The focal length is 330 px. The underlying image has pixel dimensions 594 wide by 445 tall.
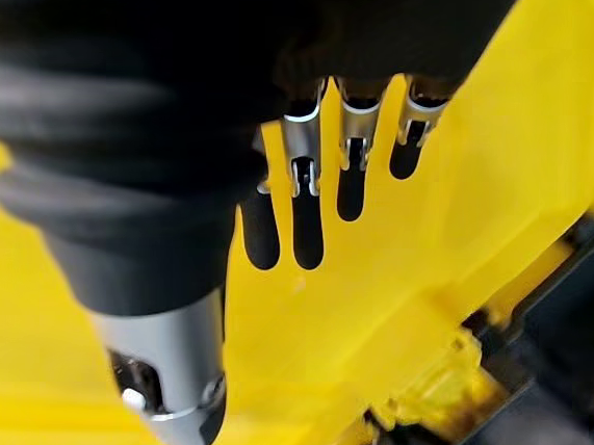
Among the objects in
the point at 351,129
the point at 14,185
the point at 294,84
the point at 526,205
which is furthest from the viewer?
the point at 526,205

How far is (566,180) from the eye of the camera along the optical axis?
0.261 m

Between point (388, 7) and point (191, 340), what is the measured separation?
68mm

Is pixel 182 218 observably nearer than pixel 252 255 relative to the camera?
Yes

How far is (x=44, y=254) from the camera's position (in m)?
0.136

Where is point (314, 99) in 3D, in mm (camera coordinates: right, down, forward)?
(5, -38, 105)

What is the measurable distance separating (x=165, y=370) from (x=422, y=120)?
12.4 cm

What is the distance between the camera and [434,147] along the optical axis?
20.0 cm

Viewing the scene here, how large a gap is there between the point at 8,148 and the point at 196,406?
0.056m

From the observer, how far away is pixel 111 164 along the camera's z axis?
4.5 cm

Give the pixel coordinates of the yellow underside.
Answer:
[471, 190]

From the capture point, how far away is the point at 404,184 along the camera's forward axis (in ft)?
0.665

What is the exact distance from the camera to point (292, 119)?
12.3 centimetres

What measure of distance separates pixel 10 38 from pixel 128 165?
1.8cm

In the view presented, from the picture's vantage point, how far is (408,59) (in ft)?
0.223

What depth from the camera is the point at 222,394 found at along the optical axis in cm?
7.0

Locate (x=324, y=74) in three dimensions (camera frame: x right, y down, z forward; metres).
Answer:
(0.005, -0.029, 0.067)

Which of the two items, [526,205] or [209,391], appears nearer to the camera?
[209,391]
